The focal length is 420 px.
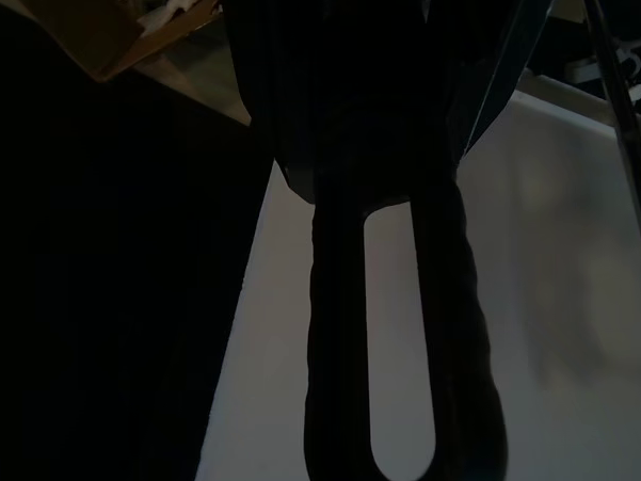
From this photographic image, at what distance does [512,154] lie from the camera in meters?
0.54

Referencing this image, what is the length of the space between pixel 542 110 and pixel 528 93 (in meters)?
0.03

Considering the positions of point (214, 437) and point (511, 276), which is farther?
point (511, 276)

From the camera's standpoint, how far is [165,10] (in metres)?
0.59

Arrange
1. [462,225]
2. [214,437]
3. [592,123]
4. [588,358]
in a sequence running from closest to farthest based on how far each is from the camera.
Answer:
[462,225] → [214,437] → [588,358] → [592,123]

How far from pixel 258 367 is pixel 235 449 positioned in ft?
0.18

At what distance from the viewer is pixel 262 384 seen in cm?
29.4

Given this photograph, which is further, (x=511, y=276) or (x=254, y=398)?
(x=511, y=276)

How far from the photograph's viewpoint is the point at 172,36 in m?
0.56

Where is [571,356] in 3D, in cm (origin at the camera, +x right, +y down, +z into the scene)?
(24.0, 11.2, 39.8)

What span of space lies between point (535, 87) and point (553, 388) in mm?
458

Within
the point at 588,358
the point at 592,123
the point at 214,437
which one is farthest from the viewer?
the point at 592,123

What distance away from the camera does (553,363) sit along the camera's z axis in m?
0.39

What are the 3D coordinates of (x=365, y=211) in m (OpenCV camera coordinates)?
(0.007, -0.005, 0.067)

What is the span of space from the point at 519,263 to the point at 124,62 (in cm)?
57.6

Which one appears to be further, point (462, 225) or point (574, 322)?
point (574, 322)

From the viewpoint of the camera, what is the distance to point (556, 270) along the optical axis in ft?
1.48

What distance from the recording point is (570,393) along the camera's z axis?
37.6 centimetres

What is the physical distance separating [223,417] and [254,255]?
0.13m

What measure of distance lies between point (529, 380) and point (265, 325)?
24.1 centimetres

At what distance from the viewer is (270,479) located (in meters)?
0.26

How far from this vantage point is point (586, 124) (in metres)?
0.63

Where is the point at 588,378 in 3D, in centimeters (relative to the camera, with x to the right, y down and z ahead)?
(25.2, 13.0, 39.0)
